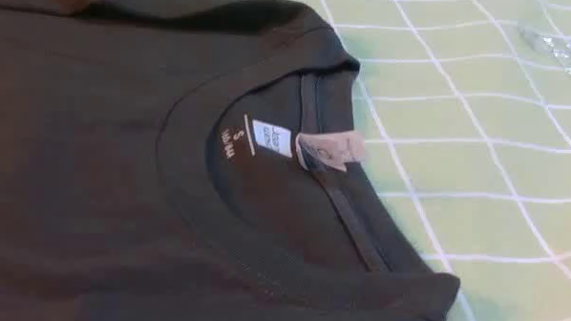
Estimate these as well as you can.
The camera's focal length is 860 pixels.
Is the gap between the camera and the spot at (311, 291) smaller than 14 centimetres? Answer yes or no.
no
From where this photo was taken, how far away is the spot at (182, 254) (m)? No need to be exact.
The camera is 0.33 metres from the spot at (182, 254).
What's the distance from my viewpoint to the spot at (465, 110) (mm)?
Its depth is about 464 millimetres.
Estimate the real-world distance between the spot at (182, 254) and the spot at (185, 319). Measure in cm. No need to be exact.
It comes to 4 centimetres.
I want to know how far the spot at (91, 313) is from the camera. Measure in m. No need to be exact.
Roughly 0.29 metres from the viewpoint.
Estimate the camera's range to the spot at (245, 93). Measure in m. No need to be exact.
Around 0.43 metres.
